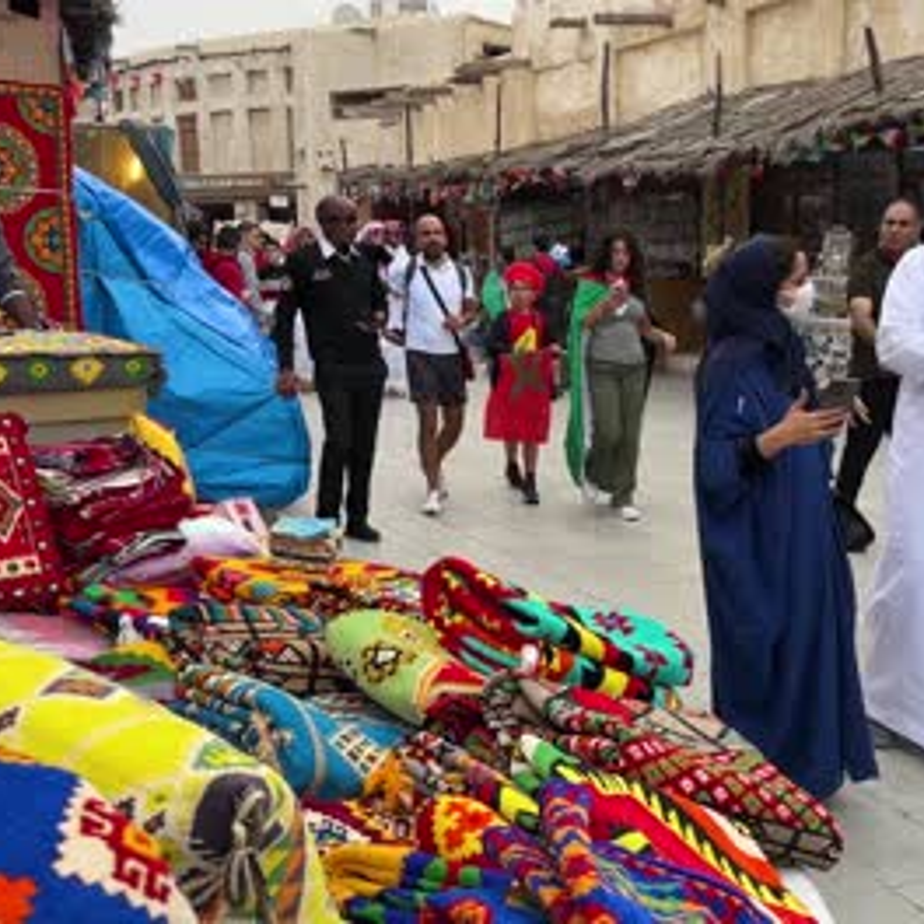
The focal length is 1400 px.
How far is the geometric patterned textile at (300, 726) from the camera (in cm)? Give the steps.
Opposite edges: (177, 683), (390, 754)
Actual size: about 34.8 cm
Size in pixels = sqrt((390 - 177)^2 + (754 - 683)^2) = 225 px
Depth = focal length * actual size / size in pixels = 1400 * 34.8 / 225 = 216.5 cm
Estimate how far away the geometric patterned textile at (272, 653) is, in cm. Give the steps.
Opposite edges: (169, 634), (355, 687)
Actual size: about 35.7 cm
Size in pixels = sqrt((355 - 169)^2 + (687 - 634)^2) = 193 px
Depth = focal length * actual size / size in pixels = 1400 * 35.7 / 193 = 259.0 cm
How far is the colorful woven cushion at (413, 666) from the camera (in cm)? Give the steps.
Opposite edges: (328, 620), (427, 716)
Actual size: about 24.2 cm
Size in pixels = sqrt((427 - 328)^2 + (716 - 620)^2) = 138 px
Depth = focal length * actual size / size in pixels = 1400 * 24.2 / 138 = 245.5 cm
